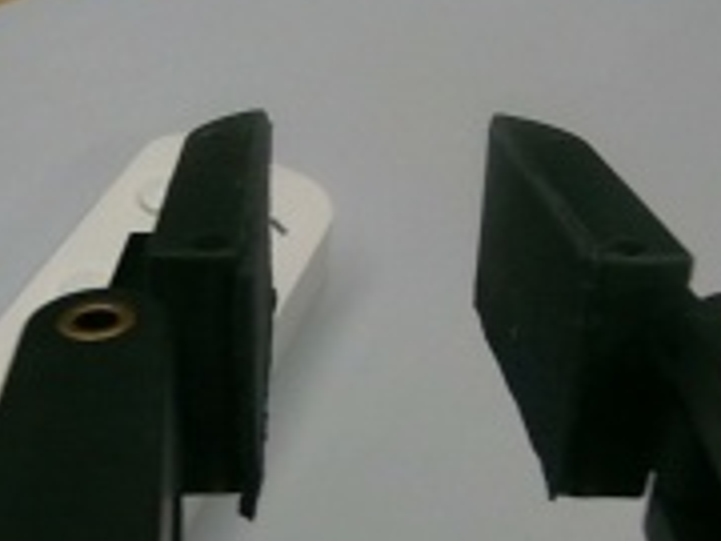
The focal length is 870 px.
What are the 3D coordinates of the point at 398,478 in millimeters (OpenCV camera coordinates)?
(11, 61, 258)

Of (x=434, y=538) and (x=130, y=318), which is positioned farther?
(x=434, y=538)

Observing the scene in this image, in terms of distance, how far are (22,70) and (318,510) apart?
0.703ft

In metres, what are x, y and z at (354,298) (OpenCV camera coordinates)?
(-0.002, 0.009, 0.296)

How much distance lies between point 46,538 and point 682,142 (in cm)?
35.8

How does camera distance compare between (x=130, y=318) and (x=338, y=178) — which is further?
(x=338, y=178)

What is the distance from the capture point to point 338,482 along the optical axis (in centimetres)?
25.4

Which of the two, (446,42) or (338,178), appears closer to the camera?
(338,178)

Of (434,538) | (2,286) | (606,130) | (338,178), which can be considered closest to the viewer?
(434,538)

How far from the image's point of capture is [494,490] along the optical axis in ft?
0.853

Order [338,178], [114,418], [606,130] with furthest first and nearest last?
[606,130] → [338,178] → [114,418]

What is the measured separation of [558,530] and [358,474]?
59 millimetres

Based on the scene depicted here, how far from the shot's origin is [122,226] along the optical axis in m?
0.259

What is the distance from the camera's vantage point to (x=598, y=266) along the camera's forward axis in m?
0.081

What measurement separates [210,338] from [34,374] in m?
0.018

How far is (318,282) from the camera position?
0.285m

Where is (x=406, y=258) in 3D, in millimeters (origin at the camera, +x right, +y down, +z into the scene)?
(16, -4, 310)

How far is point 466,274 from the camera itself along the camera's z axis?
30.9cm

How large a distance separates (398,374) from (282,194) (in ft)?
0.224

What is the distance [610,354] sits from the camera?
84 mm

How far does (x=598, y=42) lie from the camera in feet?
1.333

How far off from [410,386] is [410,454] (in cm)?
2.3

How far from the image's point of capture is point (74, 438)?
6.3 centimetres
